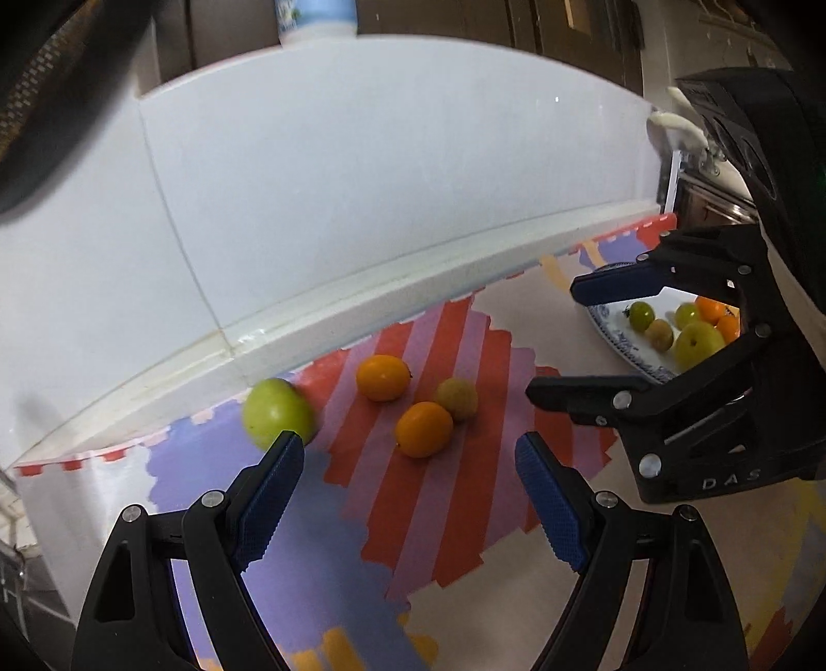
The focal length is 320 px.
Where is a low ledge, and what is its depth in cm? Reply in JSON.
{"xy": [413, 288], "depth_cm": 25.8}
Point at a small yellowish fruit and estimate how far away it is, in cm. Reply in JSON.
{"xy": [457, 399], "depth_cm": 18.9}
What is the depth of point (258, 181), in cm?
16.5
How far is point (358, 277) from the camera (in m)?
0.244
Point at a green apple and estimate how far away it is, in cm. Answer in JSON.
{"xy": [275, 418], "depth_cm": 17.1}
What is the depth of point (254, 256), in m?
0.192
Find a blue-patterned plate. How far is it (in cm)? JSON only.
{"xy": [614, 336], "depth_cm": 22.3}
